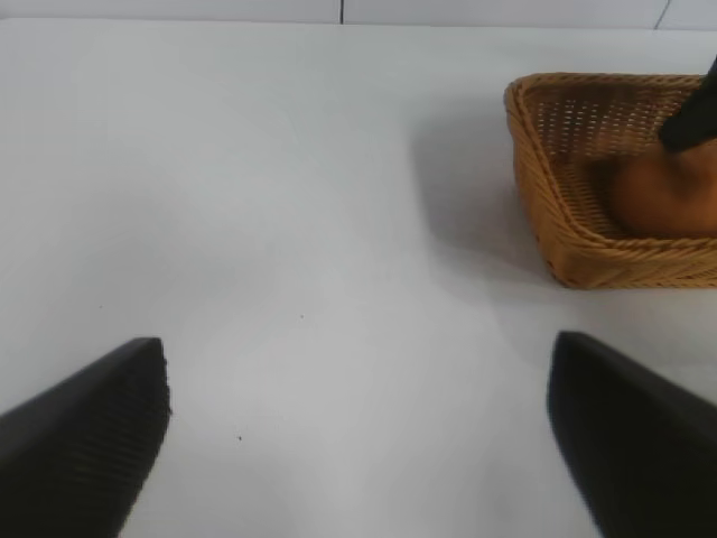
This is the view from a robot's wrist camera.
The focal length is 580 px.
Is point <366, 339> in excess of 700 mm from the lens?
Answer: no
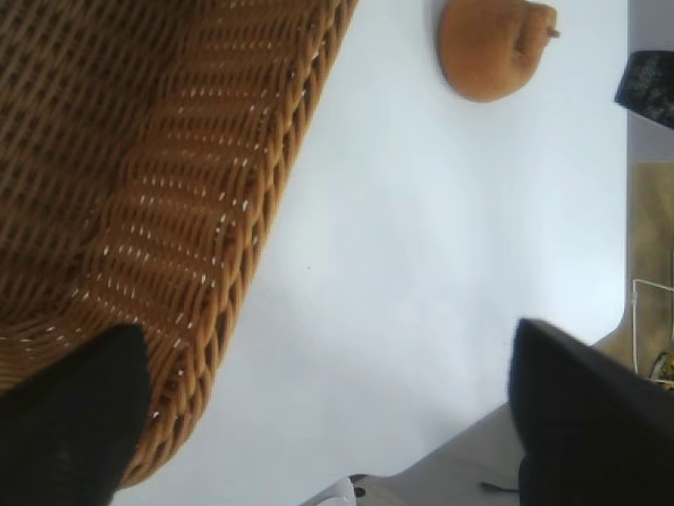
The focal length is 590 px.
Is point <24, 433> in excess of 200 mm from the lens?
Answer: no
